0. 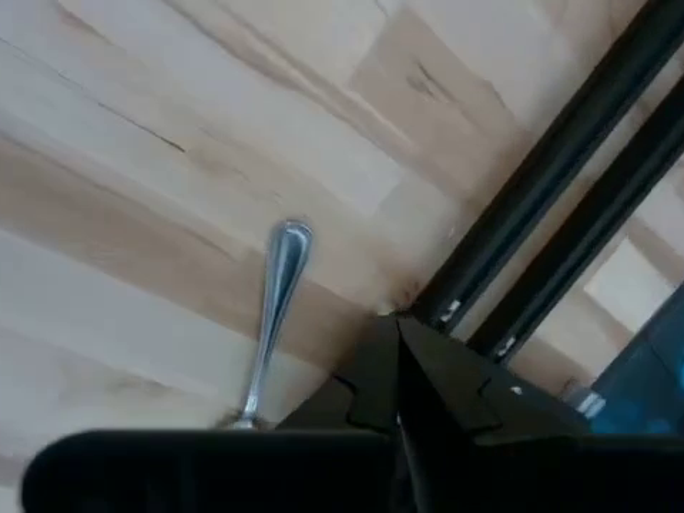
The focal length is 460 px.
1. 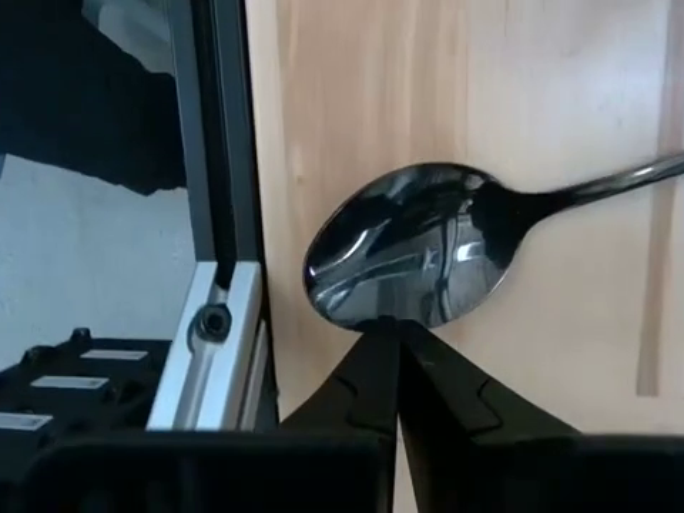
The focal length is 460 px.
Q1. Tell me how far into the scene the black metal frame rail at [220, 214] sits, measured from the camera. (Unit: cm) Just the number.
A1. 13.0

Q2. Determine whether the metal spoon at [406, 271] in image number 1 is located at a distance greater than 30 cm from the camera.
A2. no

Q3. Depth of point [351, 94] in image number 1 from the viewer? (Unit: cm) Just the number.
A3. 11.5

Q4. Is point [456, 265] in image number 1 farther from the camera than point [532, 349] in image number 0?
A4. no

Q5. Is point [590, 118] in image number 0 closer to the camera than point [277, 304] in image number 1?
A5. no

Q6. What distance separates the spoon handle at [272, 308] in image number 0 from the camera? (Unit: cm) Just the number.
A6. 24.3

